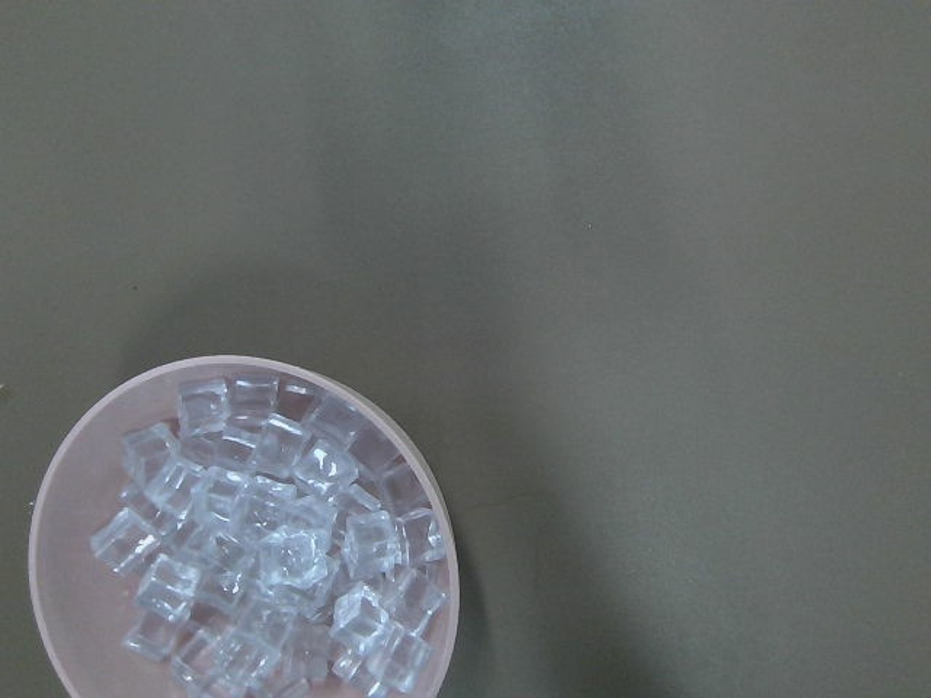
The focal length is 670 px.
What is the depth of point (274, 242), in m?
0.38
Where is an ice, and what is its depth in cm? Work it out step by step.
Location: (127, 538)
Opposite edges: (105, 563), (143, 521)
Span in the image = sqrt((143 - 105)^2 + (563 - 521)^2) = 57 px
True span ≈ 2.7 cm
Depth = focal length * true span / span in the image = 670 * 2.7 / 57 = 31.7 cm
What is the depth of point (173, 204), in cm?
39.0
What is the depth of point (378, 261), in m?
0.38
